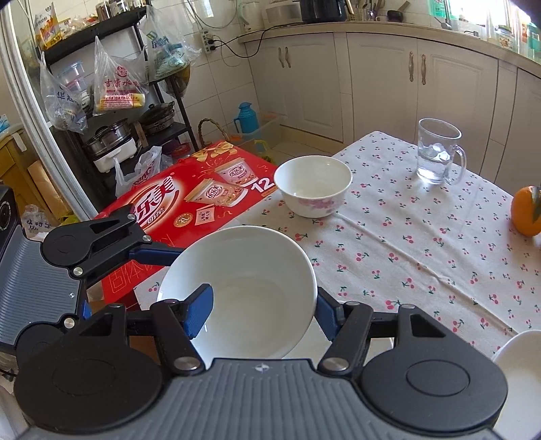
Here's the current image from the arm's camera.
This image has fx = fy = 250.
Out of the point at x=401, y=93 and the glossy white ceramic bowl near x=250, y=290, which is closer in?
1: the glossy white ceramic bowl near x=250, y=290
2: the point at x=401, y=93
1: the glossy white ceramic bowl near x=250, y=290
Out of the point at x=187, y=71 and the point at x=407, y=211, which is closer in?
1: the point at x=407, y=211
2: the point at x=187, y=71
1: the point at x=407, y=211
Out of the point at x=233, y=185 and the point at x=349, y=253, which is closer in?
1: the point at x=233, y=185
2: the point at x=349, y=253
2: the point at x=349, y=253
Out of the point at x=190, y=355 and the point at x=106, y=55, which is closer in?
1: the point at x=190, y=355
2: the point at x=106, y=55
1: the point at x=190, y=355
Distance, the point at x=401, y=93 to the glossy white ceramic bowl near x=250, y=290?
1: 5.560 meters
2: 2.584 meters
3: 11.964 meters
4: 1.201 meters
4: 1.201 meters
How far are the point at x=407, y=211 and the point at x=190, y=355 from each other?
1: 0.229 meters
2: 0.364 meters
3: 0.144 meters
2: 0.364 meters
